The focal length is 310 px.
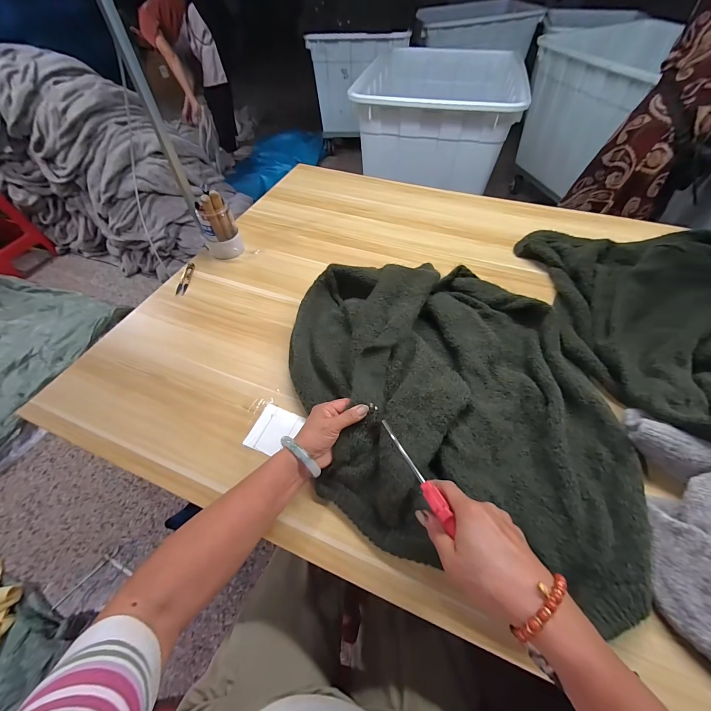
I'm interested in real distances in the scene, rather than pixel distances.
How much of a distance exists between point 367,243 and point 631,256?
570 mm

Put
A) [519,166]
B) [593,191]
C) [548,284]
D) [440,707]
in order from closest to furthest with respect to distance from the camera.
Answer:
1. [440,707]
2. [548,284]
3. [593,191]
4. [519,166]

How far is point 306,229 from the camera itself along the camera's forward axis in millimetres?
819

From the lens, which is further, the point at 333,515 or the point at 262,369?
the point at 262,369

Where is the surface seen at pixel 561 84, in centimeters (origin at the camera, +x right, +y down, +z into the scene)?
(106.5, -140.4, 160.6)

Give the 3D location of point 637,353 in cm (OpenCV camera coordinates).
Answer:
(46.4, -0.3, 51.2)

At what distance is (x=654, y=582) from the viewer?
1.164 ft

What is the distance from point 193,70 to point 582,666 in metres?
3.029

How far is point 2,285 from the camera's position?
1.622m

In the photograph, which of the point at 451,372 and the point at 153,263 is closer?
the point at 451,372

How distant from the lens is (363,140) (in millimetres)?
1404

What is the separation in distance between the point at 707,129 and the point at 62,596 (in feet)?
7.298

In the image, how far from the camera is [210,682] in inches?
16.38

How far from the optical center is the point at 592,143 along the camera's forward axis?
4.970 feet

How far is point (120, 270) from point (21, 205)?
0.592 meters

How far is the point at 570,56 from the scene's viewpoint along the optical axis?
1.532 m

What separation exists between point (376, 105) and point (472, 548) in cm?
156.6

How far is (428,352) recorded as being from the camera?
1.640 ft

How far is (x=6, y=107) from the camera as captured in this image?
1460mm

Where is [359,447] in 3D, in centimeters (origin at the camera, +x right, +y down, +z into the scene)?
(0.6, 12.9, 43.3)

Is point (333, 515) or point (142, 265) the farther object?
point (142, 265)

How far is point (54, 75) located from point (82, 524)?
2032 mm

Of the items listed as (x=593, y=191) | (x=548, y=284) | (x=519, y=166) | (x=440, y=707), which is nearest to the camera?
(x=440, y=707)
